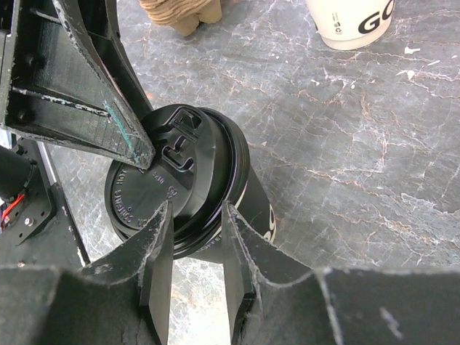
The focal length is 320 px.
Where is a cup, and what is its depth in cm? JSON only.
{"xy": [352, 21], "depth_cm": 25.7}
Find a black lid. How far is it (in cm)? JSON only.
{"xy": [185, 178], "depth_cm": 16.4}
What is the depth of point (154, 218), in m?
0.122
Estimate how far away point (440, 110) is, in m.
0.228
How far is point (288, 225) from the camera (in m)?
0.246
